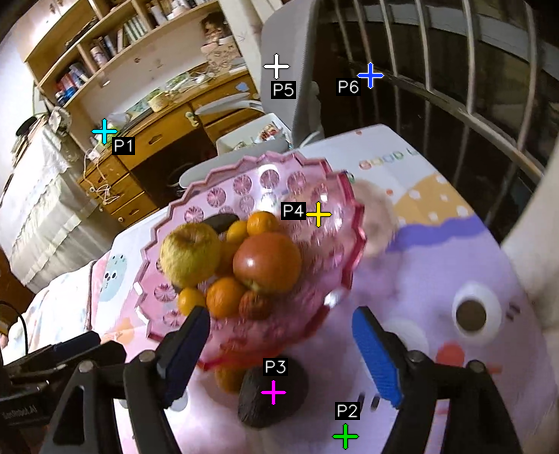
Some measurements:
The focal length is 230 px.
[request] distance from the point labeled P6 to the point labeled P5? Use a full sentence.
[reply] The estimated distance from the point labeled P5 to the point labeled P6 is 26.8cm.
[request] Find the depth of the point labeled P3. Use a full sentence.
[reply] The point labeled P3 lies at roughly 14.5cm from the camera.
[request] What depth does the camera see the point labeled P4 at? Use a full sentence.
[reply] Looking through the camera, the point labeled P4 is about 26.5cm away.
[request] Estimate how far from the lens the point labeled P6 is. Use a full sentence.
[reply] In this image, the depth of the point labeled P6 is roughly 52.7cm.
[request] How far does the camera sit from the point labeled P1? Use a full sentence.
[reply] The distance from the camera to the point labeled P1 is 100.5cm.
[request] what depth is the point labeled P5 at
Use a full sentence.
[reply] From the lens, the point labeled P5 is about 55.4cm away.
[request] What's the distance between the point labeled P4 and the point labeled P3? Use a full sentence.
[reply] A straight line from the point labeled P4 to the point labeled P3 would be 19.2cm long.
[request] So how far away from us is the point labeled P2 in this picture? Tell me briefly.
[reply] The scene depth at the point labeled P2 is 13.7cm.
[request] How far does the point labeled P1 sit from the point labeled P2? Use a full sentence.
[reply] The segment joining the point labeled P2 and the point labeled P1 has a length of 159.8cm.
